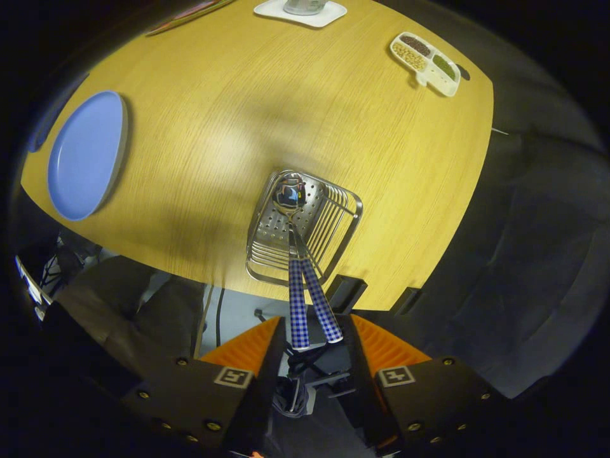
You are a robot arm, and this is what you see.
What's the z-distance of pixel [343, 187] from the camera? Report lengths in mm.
approximately 256 millimeters
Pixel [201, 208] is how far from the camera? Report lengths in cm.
approximately 23.5 centimeters
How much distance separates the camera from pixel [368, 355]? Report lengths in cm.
approximately 8.1 centimeters
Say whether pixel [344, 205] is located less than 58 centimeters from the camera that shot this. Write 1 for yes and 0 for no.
1
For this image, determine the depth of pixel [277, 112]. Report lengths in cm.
approximately 20.4 centimeters
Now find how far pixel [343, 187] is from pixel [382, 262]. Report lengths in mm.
approximately 160 millimeters
